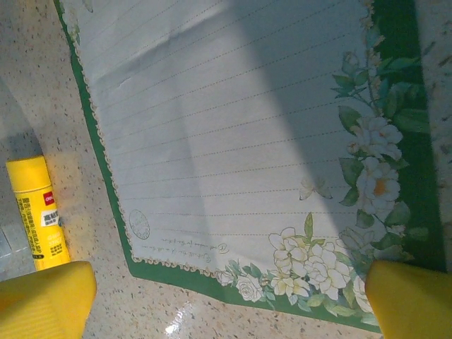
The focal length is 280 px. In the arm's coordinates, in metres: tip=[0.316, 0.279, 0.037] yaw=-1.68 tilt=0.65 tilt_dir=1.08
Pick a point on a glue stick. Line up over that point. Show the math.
Glue stick: at (29, 174)
Going straight down, the gripper lands at: (268, 243)
Gap right in the image ~ -0.194 m
Gap up in the image ~ 0.008 m
Image right, in the arm's axes = (cos(yaw), sin(yaw)) = (cos(-1.68), sin(-1.68)) = (-0.109, -0.994)
Image up, in the arm's axes = (-sin(yaw), cos(yaw)) = (0.994, -0.109)
Move = gap right * image right + gap up * image up = -0.194 * (-0.109, -0.994) + 0.008 * (0.994, -0.109) = (0.029, 0.192) m
Goal = tip + move = (0.316, 0.279) + (0.029, 0.192) = (0.345, 0.471) m
Distance to move = sqrt(0.029**2 + 0.192**2) = 0.194 m
Already lined up (within 0.02 m)? 0.194 >= 0.02, so no
